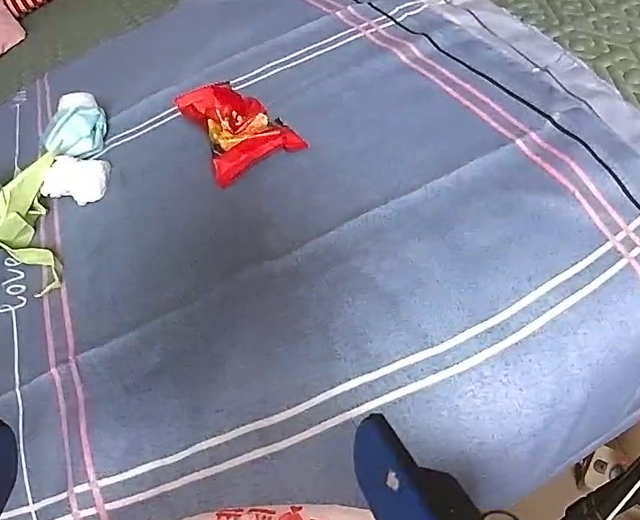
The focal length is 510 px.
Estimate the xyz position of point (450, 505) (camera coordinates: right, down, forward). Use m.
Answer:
(0.025, 0.042, 0.082)

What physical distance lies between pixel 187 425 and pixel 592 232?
25.4cm

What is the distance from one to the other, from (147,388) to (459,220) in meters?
0.202

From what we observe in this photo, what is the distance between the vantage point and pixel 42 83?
577 mm

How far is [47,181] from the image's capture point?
368 mm

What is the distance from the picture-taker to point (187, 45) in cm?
52.4

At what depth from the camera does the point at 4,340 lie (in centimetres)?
30.5

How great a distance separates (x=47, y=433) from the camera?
0.828 ft

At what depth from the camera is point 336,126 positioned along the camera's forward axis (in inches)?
14.68

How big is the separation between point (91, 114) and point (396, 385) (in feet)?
1.169

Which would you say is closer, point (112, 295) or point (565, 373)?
point (565, 373)

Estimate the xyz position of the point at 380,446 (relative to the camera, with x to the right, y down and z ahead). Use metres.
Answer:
(0.014, 0.038, 0.102)

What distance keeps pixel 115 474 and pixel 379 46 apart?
39.8 cm

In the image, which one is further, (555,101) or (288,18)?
(288,18)

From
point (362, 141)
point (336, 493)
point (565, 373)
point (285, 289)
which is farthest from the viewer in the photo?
point (362, 141)

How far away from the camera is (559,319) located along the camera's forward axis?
252mm

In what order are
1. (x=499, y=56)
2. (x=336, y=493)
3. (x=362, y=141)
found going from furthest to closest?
(x=499, y=56) > (x=362, y=141) > (x=336, y=493)

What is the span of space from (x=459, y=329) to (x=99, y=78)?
491mm

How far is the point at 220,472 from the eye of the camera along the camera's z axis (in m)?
0.228

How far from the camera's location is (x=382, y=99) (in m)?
0.384

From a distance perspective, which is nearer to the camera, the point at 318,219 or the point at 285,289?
the point at 285,289

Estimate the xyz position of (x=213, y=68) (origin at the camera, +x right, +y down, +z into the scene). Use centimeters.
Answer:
(-9.7, -18.9, 47.2)

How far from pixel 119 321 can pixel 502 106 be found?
30.8 cm
